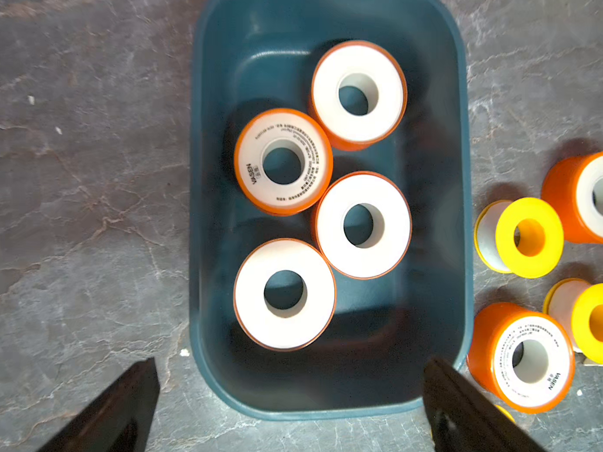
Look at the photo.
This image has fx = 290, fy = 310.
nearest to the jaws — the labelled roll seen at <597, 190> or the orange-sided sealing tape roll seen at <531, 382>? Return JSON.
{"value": "orange-sided sealing tape roll"}
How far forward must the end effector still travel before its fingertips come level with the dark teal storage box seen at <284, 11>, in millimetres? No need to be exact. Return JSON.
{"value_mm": 171}
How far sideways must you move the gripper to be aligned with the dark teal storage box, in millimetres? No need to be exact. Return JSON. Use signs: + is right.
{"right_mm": -3}
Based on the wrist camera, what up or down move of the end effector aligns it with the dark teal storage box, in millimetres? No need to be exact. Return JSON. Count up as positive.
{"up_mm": 108}
